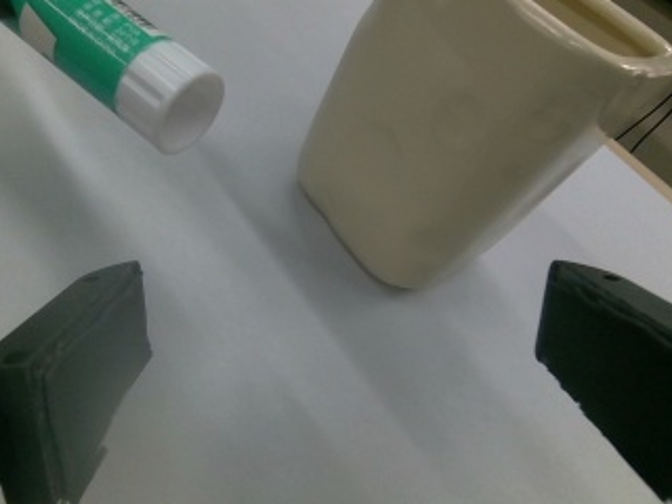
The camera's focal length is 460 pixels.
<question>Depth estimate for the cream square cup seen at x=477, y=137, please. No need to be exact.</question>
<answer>Close to 133 mm.</answer>
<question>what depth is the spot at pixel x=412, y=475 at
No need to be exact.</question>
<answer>Depth: 145 mm.</answer>
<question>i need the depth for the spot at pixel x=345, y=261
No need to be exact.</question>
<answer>190 mm, roughly.</answer>
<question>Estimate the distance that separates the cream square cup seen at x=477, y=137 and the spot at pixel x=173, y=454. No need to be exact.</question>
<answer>Roughly 122 mm.</answer>
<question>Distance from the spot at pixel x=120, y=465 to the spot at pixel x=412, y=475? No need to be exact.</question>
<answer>Roughly 86 mm.</answer>
